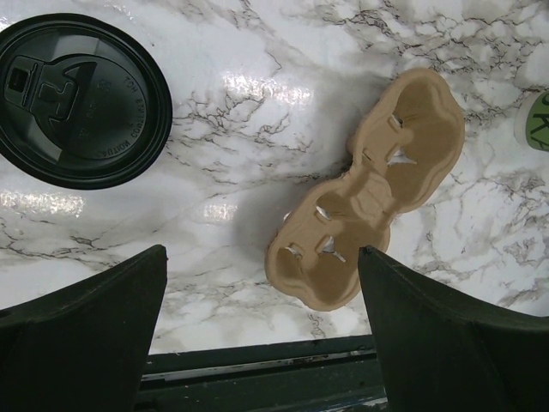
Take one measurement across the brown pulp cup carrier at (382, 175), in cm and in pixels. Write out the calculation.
Real span ≈ 21.1 cm
Edge pixels: (292, 295), (449, 87)
Span in the image = √((449 − 292)² + (295 − 87)²) = 261 px
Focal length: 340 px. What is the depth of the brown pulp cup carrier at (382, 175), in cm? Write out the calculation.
Depth = focal length × real span ÷ span in the image = 340 × 21.1 ÷ 261 = 27.5 cm
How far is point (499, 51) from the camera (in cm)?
34.2
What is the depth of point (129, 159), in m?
0.212
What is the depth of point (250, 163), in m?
0.270
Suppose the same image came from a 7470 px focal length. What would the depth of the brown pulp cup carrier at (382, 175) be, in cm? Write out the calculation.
Depth = focal length × real span ÷ span in the image = 7470 × 21.1 ÷ 261 = 603.9 cm
